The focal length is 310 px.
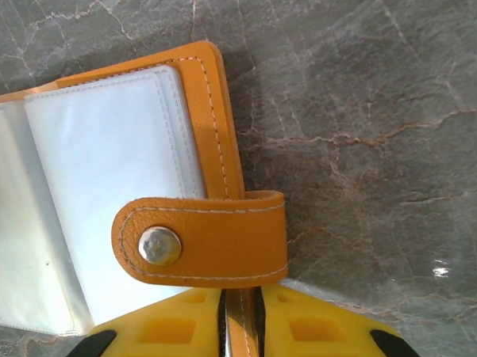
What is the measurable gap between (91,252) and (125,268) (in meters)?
0.043

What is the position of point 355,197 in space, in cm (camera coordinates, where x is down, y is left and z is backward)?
(0.5, -3.3, -8.7)

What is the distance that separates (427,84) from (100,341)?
0.300 feet

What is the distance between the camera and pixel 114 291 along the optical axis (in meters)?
0.106

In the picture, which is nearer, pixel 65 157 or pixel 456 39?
pixel 456 39

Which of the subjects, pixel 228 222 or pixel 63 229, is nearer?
pixel 228 222

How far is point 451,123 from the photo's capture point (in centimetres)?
7.4

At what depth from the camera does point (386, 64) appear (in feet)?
0.248

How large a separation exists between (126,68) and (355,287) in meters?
0.092

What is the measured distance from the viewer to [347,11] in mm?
75

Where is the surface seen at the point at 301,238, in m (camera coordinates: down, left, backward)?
(0.019, -0.020, -0.096)

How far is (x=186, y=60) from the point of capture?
7.6cm

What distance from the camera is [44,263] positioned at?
116 mm

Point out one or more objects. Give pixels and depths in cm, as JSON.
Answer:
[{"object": "snap strap", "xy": [216, 238], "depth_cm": 6.8}]

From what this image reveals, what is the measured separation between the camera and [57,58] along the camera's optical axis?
109 mm

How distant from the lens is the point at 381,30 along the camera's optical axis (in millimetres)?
74

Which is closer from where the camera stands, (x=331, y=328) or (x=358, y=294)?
(x=331, y=328)

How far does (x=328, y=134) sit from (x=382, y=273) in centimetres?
4.4
